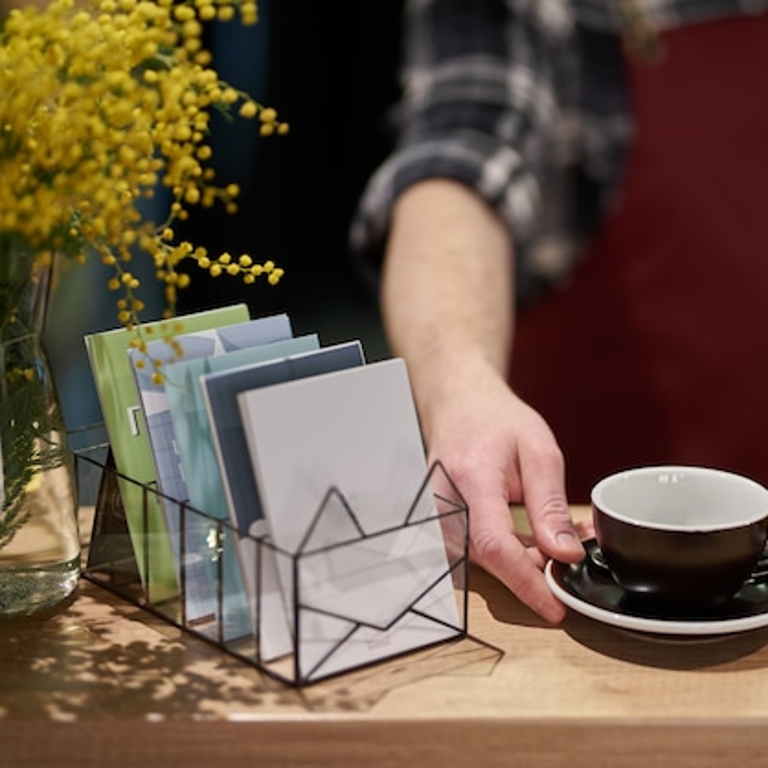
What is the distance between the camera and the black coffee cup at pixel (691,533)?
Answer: 1.21 meters
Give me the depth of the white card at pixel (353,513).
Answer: 1.21 meters
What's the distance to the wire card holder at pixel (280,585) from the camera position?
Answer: 1.20 meters
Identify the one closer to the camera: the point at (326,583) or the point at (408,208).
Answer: the point at (326,583)
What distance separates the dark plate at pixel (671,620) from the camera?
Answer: 1.23 meters
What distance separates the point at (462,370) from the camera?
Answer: 1.47 meters
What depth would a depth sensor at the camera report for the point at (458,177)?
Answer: 1.79 meters
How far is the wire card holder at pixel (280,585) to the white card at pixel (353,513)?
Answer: 0.06 meters
